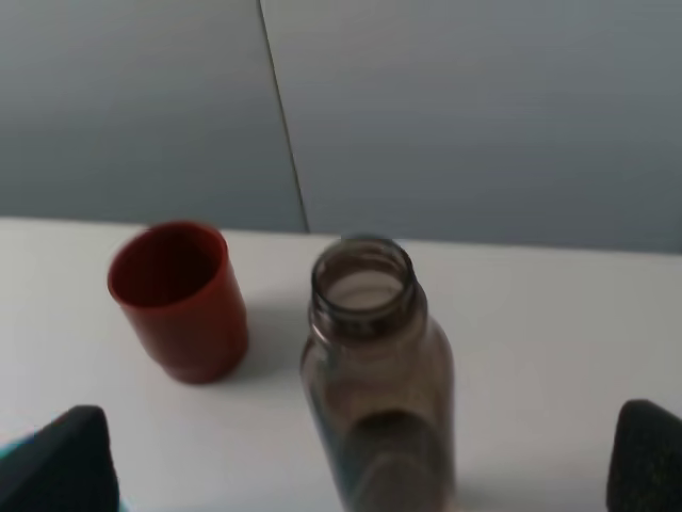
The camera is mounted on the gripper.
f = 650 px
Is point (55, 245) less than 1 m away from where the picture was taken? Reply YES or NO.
YES
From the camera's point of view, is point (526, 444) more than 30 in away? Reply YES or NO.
NO
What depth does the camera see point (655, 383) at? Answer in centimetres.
About 43.5 cm
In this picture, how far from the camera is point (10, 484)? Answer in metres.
About 0.092 m
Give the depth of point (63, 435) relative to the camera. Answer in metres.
About 0.106 m
